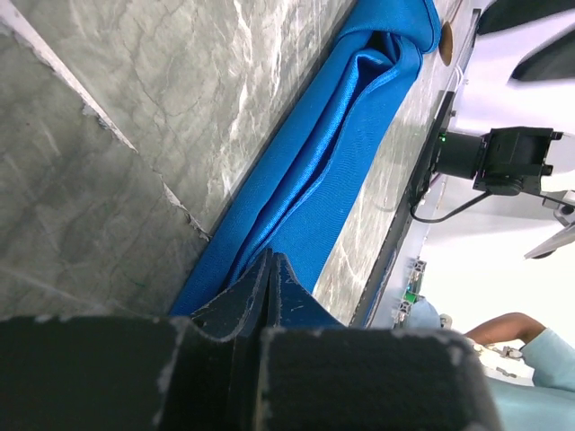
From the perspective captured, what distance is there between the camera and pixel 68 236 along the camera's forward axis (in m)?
0.08

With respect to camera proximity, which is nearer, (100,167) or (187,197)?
(100,167)

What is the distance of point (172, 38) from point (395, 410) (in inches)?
3.59

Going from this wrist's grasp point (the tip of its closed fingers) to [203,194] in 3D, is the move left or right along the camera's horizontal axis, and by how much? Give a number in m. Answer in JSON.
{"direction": "left", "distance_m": 0.021}

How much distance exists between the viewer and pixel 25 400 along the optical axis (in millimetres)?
29

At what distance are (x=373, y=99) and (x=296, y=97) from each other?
2.03 inches

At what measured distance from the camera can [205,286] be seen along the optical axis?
0.393 ft

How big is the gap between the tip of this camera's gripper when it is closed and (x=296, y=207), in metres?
0.03

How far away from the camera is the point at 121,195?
0.283 feet

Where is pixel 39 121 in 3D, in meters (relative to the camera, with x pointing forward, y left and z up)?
(0.066, 0.047, 0.018)

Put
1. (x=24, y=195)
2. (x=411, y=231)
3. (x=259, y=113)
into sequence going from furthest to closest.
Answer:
(x=411, y=231)
(x=259, y=113)
(x=24, y=195)

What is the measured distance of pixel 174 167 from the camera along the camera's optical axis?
0.10 meters

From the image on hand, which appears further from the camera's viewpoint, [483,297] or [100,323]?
[483,297]

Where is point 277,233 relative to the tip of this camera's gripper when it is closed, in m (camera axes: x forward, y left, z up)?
(-0.001, -0.002, 0.011)

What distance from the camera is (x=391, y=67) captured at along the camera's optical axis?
0.17 m

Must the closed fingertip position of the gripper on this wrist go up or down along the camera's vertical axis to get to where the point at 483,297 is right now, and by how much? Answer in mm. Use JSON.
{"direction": "down", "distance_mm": 274}

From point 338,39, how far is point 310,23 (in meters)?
0.02

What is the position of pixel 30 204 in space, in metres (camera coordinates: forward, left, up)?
(0.069, 0.050, 0.003)

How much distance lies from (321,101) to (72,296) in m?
0.11

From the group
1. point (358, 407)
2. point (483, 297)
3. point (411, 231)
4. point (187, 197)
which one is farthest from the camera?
point (483, 297)

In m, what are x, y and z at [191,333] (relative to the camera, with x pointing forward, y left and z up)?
(0.038, 0.010, -0.013)

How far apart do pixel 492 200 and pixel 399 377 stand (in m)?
1.31

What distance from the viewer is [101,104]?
7.5cm

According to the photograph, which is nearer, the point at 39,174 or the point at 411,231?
the point at 39,174

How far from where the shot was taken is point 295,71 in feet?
0.46

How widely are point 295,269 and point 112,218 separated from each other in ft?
0.34

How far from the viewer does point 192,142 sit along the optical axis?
10.2cm
